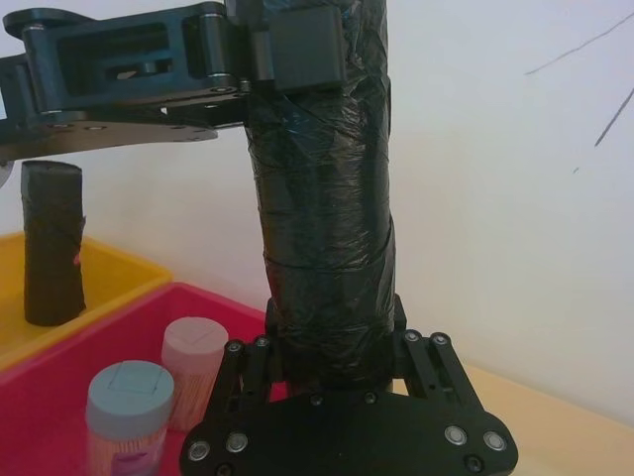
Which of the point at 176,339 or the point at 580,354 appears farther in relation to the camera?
the point at 580,354

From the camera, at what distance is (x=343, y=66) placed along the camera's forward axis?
10.8 centimetres

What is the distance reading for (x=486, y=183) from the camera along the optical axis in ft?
1.20

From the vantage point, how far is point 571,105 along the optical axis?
0.33 meters

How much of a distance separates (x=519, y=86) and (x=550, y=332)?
0.778 feet

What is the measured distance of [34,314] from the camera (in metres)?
0.39

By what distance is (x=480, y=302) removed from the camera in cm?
39.4

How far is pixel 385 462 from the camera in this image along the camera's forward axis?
96mm

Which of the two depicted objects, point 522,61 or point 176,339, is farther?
point 522,61

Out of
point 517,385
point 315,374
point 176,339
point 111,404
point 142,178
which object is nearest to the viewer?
point 315,374

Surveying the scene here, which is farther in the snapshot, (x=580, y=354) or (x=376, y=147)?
(x=580, y=354)

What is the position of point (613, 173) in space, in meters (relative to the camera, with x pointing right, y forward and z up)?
(0.257, 0.336, 0.057)

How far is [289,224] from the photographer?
0.13 metres

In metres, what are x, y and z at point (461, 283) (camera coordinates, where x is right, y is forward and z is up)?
(0.144, 0.394, -0.046)

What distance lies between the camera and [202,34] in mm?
102

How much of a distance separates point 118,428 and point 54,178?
0.23 metres

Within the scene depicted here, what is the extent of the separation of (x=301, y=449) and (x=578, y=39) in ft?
1.23

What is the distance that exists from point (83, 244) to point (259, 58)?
0.42 m

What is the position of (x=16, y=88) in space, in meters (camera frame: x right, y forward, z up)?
(-0.088, 0.112, 0.043)

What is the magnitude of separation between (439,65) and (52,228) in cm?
38.2

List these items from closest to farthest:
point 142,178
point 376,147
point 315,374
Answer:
1. point 376,147
2. point 315,374
3. point 142,178

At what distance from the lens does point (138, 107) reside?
0.331ft

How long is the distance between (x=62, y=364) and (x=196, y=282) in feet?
0.65
